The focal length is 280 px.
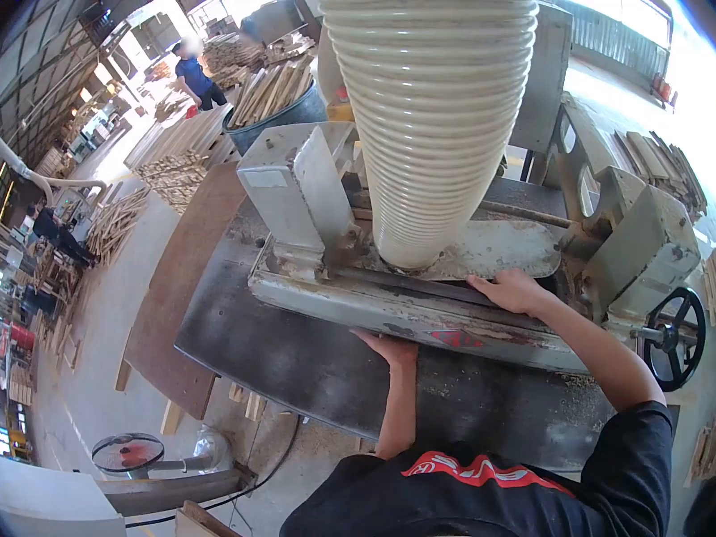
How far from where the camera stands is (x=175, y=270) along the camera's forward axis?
1033 mm

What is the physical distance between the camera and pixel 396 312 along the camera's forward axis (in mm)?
480

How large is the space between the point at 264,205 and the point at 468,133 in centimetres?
34.1

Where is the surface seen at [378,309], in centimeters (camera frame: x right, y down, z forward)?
(3.6, 7.3, 49.2)

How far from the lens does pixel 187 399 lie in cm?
76.1

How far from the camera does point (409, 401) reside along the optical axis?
0.48 metres

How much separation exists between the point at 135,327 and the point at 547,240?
5.028 feet

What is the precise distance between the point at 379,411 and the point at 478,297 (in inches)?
13.28

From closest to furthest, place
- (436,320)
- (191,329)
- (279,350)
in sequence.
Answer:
(436,320) → (279,350) → (191,329)

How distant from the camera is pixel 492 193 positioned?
76.9 cm

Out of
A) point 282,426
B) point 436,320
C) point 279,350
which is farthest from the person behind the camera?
point 282,426

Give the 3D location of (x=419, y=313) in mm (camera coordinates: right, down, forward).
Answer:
(107, 78, 467)

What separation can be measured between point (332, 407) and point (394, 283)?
1.100 feet

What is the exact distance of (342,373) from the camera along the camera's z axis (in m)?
0.62

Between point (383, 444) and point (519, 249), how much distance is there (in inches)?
17.33

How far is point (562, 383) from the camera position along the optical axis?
47.9 cm

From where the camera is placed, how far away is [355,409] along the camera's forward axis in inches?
22.44

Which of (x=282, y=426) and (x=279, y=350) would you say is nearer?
(x=279, y=350)

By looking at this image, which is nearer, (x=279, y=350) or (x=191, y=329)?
(x=279, y=350)

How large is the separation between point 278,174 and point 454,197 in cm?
23.4

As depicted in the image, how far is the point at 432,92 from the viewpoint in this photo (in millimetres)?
117

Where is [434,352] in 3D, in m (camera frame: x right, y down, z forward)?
(0.183, 0.198, 0.615)

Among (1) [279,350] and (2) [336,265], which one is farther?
(1) [279,350]
